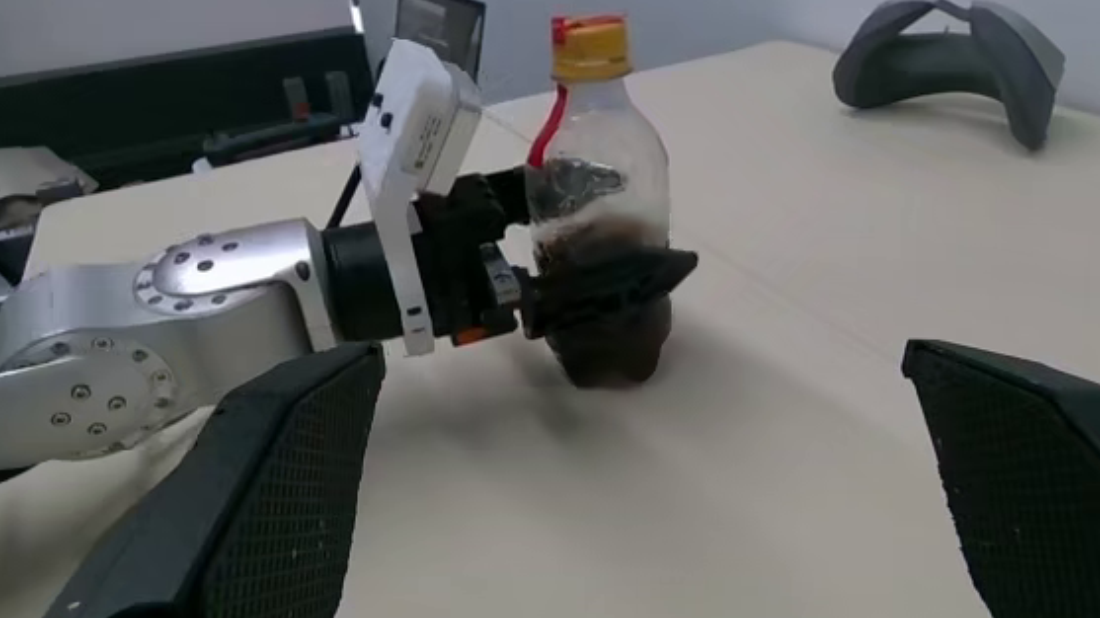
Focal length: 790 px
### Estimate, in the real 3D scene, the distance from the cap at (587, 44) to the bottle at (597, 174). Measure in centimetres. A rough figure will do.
Around 5 cm.

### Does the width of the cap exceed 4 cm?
no

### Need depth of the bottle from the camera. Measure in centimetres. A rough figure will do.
Its depth is about 30 cm.

